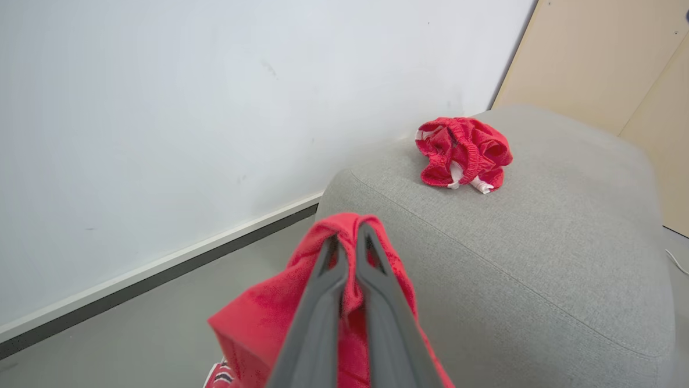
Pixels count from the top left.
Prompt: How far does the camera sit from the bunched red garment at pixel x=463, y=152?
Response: 43.6 centimetres

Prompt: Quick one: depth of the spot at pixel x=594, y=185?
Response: 54.0 centimetres

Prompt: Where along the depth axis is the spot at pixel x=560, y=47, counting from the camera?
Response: 117.8 centimetres

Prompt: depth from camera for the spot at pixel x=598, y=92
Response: 115.9 centimetres

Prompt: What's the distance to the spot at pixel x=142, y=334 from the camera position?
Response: 53.0 centimetres

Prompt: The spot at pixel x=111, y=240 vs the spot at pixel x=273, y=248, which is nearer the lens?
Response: the spot at pixel x=111, y=240

